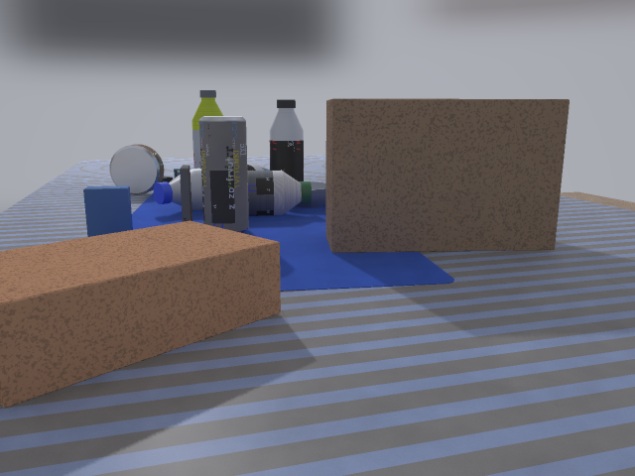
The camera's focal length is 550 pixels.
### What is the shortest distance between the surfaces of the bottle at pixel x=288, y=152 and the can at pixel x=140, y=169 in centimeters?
18.9 cm

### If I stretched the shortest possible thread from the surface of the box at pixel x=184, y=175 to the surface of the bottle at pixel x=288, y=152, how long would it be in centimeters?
23.9 cm

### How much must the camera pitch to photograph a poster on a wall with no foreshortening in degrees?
13°

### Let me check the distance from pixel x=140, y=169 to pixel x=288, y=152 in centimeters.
25.7 cm

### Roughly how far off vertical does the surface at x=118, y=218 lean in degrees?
0°

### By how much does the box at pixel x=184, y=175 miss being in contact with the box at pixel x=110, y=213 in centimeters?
5.5 cm

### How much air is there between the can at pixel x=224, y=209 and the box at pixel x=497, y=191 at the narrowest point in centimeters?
9.4 cm

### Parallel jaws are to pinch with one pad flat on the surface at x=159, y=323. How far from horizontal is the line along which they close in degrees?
0°

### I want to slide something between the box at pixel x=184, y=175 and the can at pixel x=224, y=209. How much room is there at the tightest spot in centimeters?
1.4 cm

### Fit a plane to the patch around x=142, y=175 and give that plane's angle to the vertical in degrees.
0°

